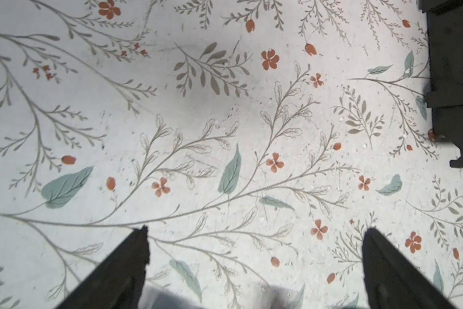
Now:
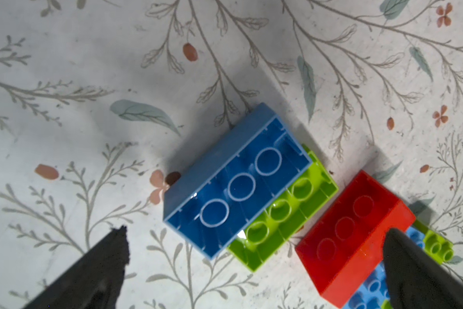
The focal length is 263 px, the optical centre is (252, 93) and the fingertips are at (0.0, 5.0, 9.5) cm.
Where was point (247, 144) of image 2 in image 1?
out of view
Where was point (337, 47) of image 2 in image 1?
[198, 235]
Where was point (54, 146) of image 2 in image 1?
out of view
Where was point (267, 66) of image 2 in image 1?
[148, 282]
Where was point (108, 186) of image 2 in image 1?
out of view
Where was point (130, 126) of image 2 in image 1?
out of view
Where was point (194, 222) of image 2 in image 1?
out of view
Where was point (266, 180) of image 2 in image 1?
out of view
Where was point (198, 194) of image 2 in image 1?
out of view
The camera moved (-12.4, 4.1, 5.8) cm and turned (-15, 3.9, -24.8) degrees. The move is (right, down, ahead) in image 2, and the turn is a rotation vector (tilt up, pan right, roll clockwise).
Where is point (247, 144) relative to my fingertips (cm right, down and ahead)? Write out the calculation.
Match in image 1: out of view, so can't triangulate
Depth: about 11.2 cm
Right of the camera: about -0.2 cm
Down from the camera: about 2.0 cm
Offset = (right, down, depth) - fingertips = (-0.2, 2.0, 11.2) - (0.0, 5.0, 9.5) = (-0.2, -3.0, 1.7) cm
Between the fingers? no
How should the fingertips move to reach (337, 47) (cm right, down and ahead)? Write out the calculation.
Match in image 1: (198, 235)
Lens distortion: small
With the camera's turn undone = (198, 235) rotated by (15, -3.9, 24.8) degrees = (147, 124)
Parallax in x = 147 - 337 = -190 px
Pixels from centre = 147 - 252 = -105 px
Depth = (focal length * move right - pixels from centre * move ahead) / parallax = (263 * (-12.4) - (-105) * 5.8) / (-190) = (-3261.2 - (-609)) / (-190) = -2652.2 / (-190) = 14.0 cm
Right of the camera = (x - centre x) * depth / focal length = (337 - 252) * 14.0 / 263 = 4.5 cm
Down from the camera = (y - centre y) * depth / focal length = (47 - 93) * 14.0 / 263 = -2.4 cm
Offset = (right, down, depth) - fingertips = (4.5, -2.4, 14.0) - (0.0, 5.0, 9.5) = (4.5, -7.4, 4.5) cm
Between the fingers? no
